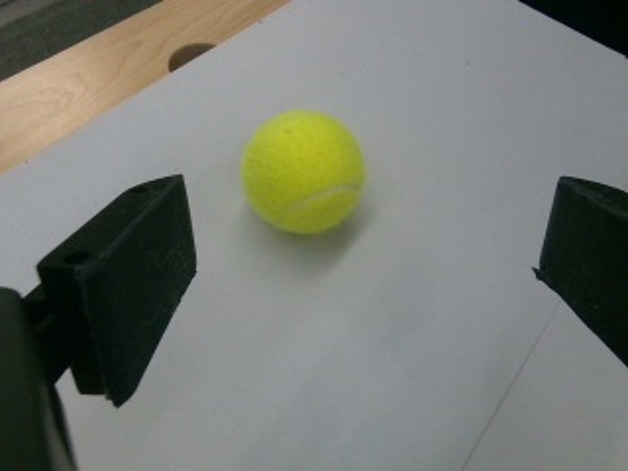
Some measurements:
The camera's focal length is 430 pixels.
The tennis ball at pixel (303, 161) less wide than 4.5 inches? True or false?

True

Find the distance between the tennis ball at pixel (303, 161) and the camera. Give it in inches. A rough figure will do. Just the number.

8

